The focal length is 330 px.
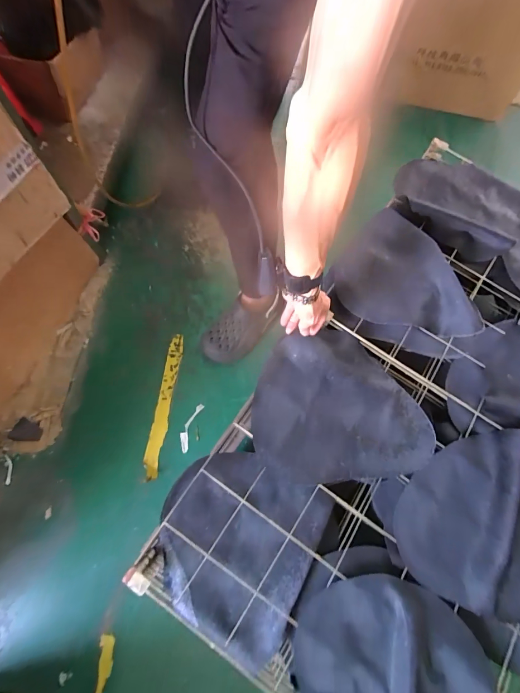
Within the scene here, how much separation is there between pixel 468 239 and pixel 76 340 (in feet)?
3.453

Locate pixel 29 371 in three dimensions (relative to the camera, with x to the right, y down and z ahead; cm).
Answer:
(-59.2, 6.4, 85.3)

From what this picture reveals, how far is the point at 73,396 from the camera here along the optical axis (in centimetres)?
90.1

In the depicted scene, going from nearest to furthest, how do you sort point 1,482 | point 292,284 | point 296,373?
point 292,284 < point 296,373 < point 1,482

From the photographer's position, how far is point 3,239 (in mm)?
615

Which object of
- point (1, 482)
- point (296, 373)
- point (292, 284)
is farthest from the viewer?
point (1, 482)

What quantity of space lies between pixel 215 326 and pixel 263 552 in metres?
0.533

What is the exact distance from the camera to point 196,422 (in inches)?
34.91

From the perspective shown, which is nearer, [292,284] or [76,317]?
[292,284]

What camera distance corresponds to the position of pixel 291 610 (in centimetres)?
55.4

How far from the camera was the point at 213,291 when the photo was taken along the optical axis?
1.009 m

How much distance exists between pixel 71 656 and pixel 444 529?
84.4cm

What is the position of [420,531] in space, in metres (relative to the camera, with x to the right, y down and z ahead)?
(0.287, 0.329, 0.592)

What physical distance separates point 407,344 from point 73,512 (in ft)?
2.917

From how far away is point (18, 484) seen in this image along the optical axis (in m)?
0.828

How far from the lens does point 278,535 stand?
0.596m

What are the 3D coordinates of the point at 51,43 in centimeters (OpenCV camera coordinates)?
(-64.8, -93.9, 103.1)

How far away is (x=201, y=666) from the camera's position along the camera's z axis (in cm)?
74.4

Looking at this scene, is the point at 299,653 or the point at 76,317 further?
the point at 76,317

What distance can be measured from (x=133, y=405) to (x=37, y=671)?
596mm

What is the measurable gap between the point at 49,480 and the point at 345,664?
75.0 centimetres

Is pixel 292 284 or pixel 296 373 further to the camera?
pixel 296 373

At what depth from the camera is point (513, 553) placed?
0.596m
